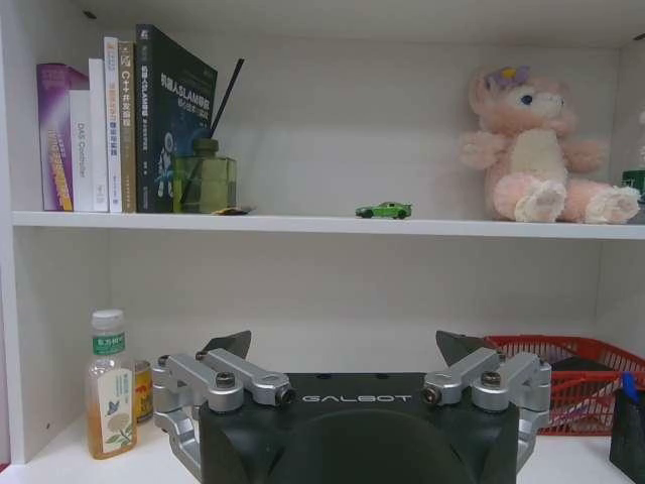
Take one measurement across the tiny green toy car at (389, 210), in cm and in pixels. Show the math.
True size ≈ 8.1 cm
Edge pixels: (356, 210), (411, 210)
Apparent size = 411 − 356 = 55 px
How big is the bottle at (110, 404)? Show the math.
True size ≈ 20.6 cm
Edge pixels: (105, 310), (113, 455)
Apparent size = √((113 − 105)² + (455 − 310)²) = 145 px
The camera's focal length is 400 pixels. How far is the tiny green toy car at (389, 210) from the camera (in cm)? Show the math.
Depth = focal length × true size ÷ apparent size = 400 × 8.1 ÷ 55 = 58.9 cm
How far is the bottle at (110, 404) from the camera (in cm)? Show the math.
Depth = focal length × true size ÷ apparent size = 400 × 20.6 ÷ 145 = 56.8 cm
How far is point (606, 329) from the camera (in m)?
0.758
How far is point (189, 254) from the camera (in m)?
0.756
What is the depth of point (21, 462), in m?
0.540
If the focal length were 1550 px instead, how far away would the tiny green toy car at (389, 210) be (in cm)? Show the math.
Depth = focal length × true size ÷ apparent size = 1550 × 8.1 ÷ 55 = 228.3 cm
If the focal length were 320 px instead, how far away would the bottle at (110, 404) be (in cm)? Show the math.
Depth = focal length × true size ÷ apparent size = 320 × 20.6 ÷ 145 = 45.5 cm
